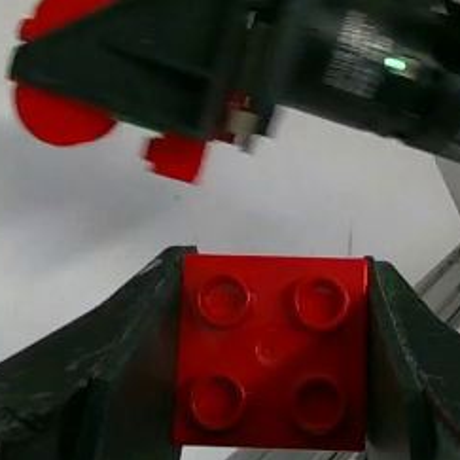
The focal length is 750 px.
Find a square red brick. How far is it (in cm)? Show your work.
Pixel: (271, 351)
Endpoints: (268, 448), (274, 257)
Apparent span = √((274 − 268)² + (448 − 257)²) = 191 px
True span ≈ 3.1 cm
Distance from the camera = focal length × true span / apparent span = 750 × 3.1 / 191 = 12.2 cm
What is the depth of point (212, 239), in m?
0.54
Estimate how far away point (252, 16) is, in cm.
26.6
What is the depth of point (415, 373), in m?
0.09
